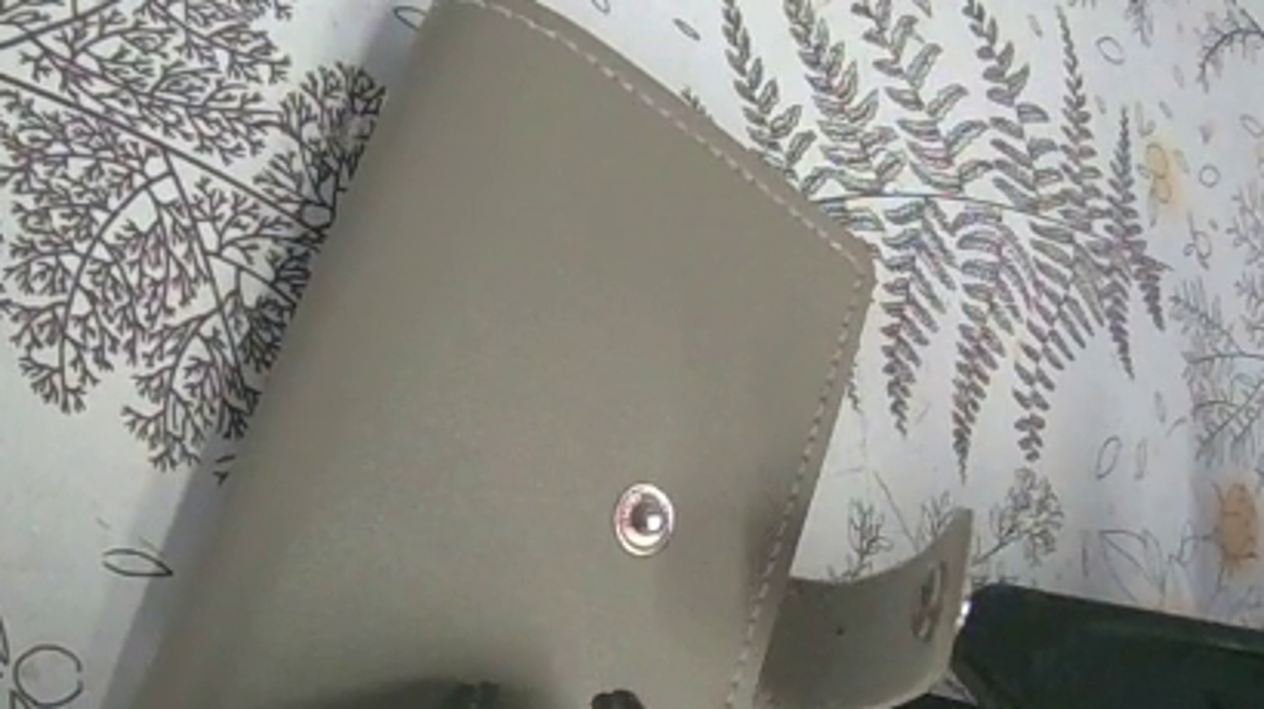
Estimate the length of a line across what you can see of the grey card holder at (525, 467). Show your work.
True size ≈ 8.5 cm
Opposite edges: (274, 375), (945, 664)
Apparent size = √((945 - 274)² + (664 - 375)²) = 731 px
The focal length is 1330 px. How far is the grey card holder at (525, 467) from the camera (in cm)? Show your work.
Distance = focal length × true size / apparent size = 1330 × 8.5 / 731 = 15.5 cm
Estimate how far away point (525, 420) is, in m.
0.162
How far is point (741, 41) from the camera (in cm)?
21.1
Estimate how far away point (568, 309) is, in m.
0.166
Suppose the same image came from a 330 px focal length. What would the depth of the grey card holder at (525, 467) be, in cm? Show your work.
Distance = focal length × true size / apparent size = 330 × 8.5 / 731 = 3.8 cm
